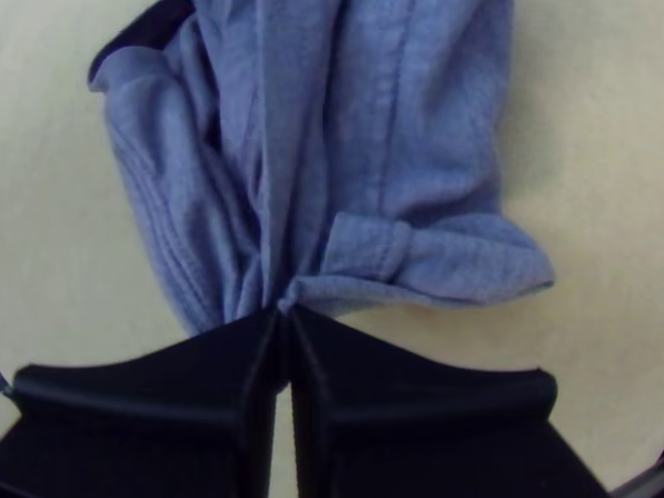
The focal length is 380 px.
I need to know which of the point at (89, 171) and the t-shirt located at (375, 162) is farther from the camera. the point at (89, 171)
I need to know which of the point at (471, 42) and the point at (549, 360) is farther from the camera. the point at (549, 360)
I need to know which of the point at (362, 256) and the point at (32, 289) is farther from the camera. the point at (32, 289)
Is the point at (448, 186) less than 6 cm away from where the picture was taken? no
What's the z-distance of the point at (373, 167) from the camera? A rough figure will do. 13 cm
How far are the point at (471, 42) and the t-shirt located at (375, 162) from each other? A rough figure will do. 6 cm
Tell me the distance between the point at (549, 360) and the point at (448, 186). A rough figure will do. 11 cm
